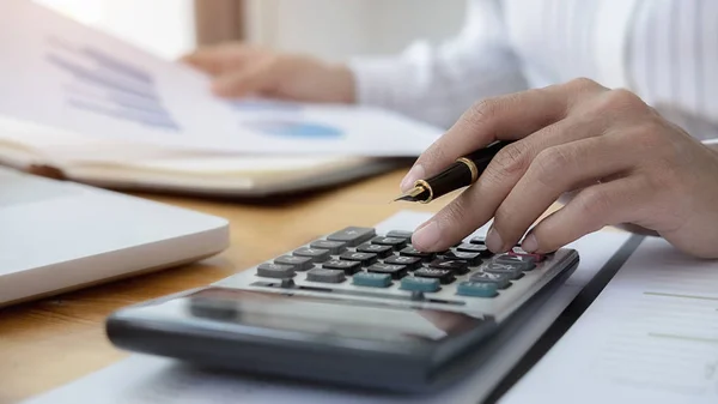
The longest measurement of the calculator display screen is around 10.8 centimeters.
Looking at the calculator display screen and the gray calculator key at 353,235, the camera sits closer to the calculator display screen.
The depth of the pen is 58.1 centimeters.
